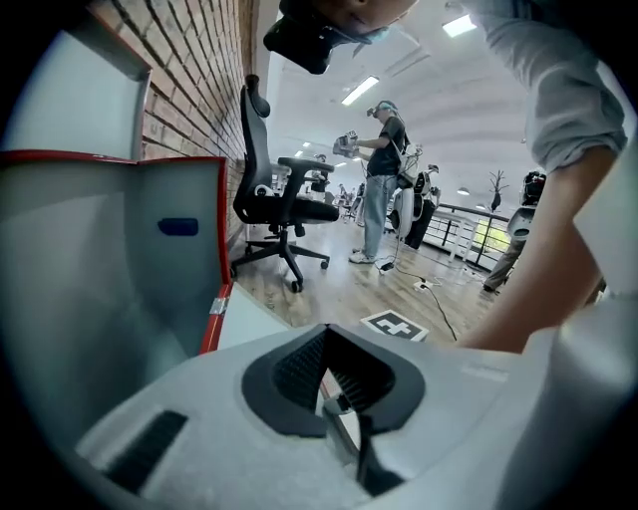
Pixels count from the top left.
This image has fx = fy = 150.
Q: Compute the depth of the spot at pixel <290, 212> in camera coordinates. Measure in cm. No need to be exact. Spell it out.
A: sixty-nine centimetres
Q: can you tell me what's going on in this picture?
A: a fisheye view over a pale gripper with black jaws shows a black swivel chair by a brick wall, a red-edged panel on the left, someone's arm up close, and people standing around in a bright room.
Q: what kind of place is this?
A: it's a big indoor room with a wood-look floor, a brick wall and bright ceiling lights.
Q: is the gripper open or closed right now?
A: it looks partly open, with a gap between the black jaws.
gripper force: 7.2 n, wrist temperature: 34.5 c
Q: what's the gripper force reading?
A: 7.2 n
